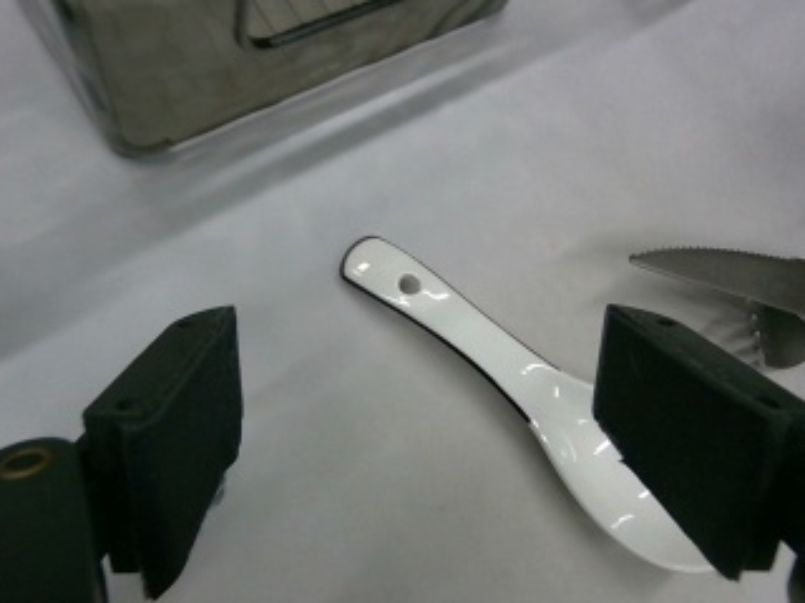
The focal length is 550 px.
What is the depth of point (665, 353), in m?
0.08
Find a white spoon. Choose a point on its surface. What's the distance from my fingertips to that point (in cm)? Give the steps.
Where the fingertips would meet: at (423, 338), depth ≈ 11.4 cm
White spoon: at (549, 395), depth ≈ 16.2 cm
Forward = object depth − fingertip depth = 16.2 − 11.4 = 4.8 cm
Right of the fingertips ≈ 4.1 cm
Down from the fingertips ≈ 2.0 cm
Straight-line distance = √(forward² + right² + down²) = √(4.8² + 4.1² + 2.0²) = 6.6 cm
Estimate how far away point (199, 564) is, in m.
0.13
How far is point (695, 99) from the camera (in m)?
0.22
